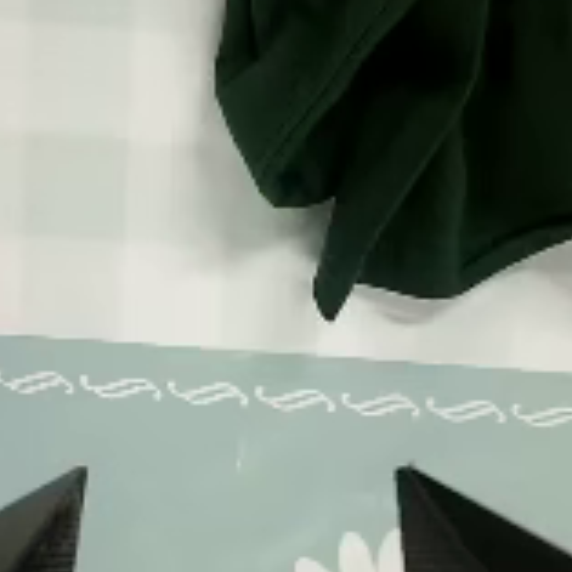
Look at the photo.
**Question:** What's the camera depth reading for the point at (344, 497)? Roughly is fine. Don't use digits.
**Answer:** thirty-six centimetres

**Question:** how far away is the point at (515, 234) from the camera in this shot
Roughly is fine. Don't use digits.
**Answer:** thirty-four centimetres

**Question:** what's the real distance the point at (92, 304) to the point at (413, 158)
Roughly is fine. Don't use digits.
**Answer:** fourteen centimetres

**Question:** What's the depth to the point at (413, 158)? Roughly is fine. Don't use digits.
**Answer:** thirty centimetres

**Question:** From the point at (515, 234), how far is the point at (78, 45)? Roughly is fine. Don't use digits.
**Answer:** nineteen centimetres

